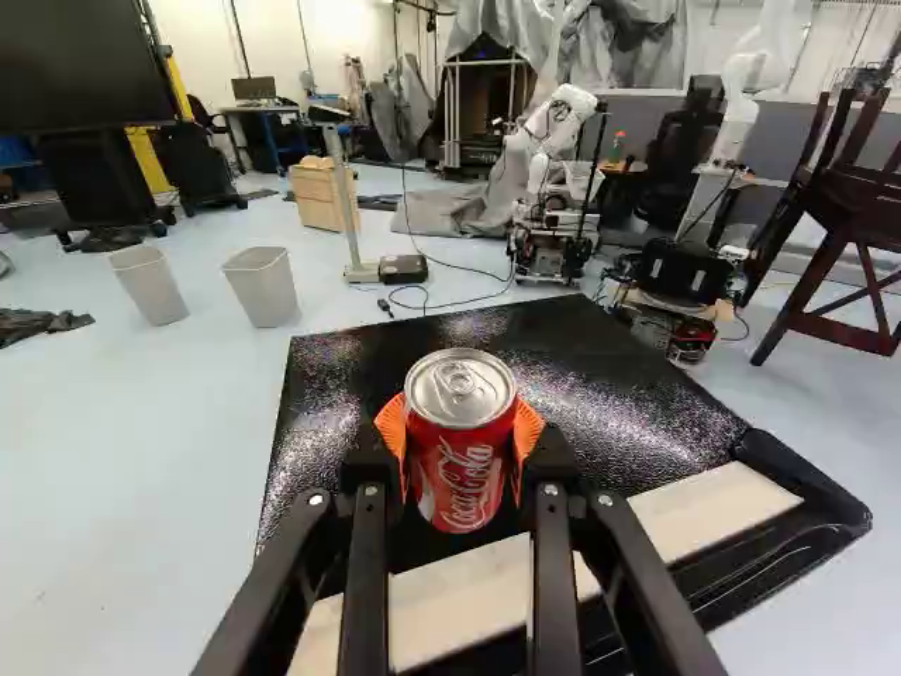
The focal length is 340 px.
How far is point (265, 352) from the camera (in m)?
1.740
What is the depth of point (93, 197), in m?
2.834
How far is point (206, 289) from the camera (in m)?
2.313
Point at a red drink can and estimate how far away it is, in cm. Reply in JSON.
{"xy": [458, 387], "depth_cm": 17.8}
